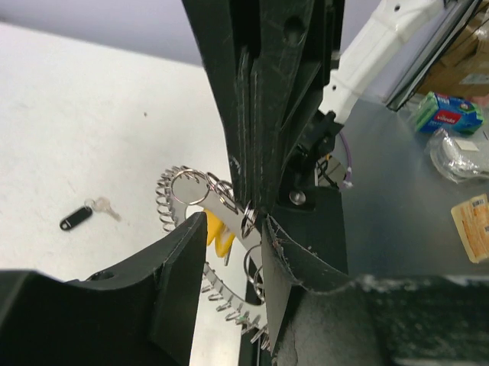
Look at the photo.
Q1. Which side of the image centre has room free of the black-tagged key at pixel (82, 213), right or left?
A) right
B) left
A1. A) right

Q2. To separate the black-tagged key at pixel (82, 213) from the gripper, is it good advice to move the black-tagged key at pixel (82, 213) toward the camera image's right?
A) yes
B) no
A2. B) no

